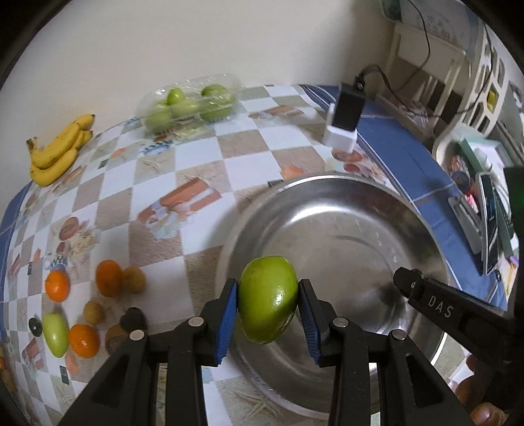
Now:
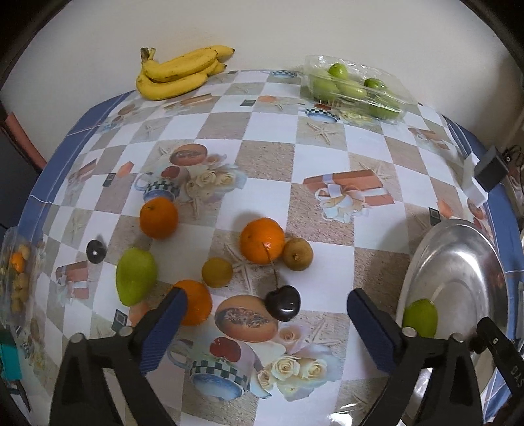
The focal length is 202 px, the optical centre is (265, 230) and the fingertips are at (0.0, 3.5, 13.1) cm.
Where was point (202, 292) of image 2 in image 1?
[87, 330]
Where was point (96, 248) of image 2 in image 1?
[34, 324]
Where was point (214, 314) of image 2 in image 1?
[104, 345]
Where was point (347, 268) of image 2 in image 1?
[180, 276]
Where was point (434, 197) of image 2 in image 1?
[277, 168]
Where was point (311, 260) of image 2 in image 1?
[144, 280]
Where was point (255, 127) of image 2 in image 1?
[106, 185]
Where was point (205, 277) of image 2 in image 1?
[86, 319]
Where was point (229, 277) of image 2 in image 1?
[102, 314]
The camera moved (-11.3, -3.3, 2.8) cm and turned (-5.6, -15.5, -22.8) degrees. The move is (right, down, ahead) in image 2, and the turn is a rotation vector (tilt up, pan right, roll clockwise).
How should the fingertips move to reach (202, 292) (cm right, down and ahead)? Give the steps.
Match in image 1: (87, 330)
Lens distortion: large, but it has little effect on this depth
Without the rotation = (87, 330) rotated by (5.6, 15.5, 22.8) degrees = (154, 241)
Shift in y = 241 - 292 = -51 px
Pixels from centre = 241 - 230 = 11 px
Depth = (focal length · move down - pixels from centre · move ahead) / shift = (202 · (-3.3) - 11 · 2.8) / (-51) = (-666.6 - 30.8) / (-51) = -697.4 / (-51) = 13.7 cm
Right of the camera ≈ -4.6 cm
Down from the camera ≈ 4.5 cm
From the fingertips = (right, down, depth) - fingertips = (-4.6, 4.5, 13.7) - (0.0, 3.5, 13.1) = (-4.6, 1.0, 0.6) cm
Between the fingers? maybe
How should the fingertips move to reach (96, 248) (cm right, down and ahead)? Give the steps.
Match in image 1: (34, 324)
Lens distortion: too large to triangulate
Depth ≈ 16.6 cm
Right of the camera ≈ -18.9 cm
Down from the camera ≈ 2.0 cm
From the fingertips = (right, down, depth) - fingertips = (-18.9, 2.0, 16.6) - (0.0, 3.5, 13.1) = (-18.9, -1.5, 3.5) cm
Between the fingers? no
